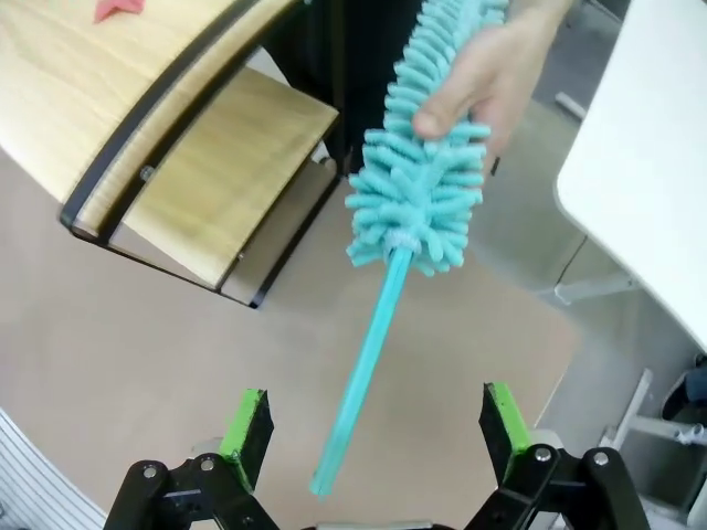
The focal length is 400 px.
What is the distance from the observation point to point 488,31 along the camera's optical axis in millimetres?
197

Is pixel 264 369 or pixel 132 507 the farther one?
pixel 264 369

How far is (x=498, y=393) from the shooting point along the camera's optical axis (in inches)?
4.90

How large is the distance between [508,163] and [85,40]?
157.0 centimetres

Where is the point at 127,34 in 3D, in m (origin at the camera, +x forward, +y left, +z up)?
(0.166, 0.123, 0.131)

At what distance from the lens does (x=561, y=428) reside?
50.87 inches

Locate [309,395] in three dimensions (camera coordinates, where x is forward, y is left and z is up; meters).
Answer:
(0.471, 0.051, -0.149)

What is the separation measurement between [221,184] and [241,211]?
0.034m

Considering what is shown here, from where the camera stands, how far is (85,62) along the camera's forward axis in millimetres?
163

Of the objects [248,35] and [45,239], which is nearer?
[248,35]

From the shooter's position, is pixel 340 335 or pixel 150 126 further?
pixel 340 335

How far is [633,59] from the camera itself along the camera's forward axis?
593mm

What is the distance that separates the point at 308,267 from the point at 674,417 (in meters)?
1.824

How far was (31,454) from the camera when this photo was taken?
556 millimetres

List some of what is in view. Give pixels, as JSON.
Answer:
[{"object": "duster", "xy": [425, 188]}]

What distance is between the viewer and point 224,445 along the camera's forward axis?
104 mm

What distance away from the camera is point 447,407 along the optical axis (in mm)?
474

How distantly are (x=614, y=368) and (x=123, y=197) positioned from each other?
1.705m
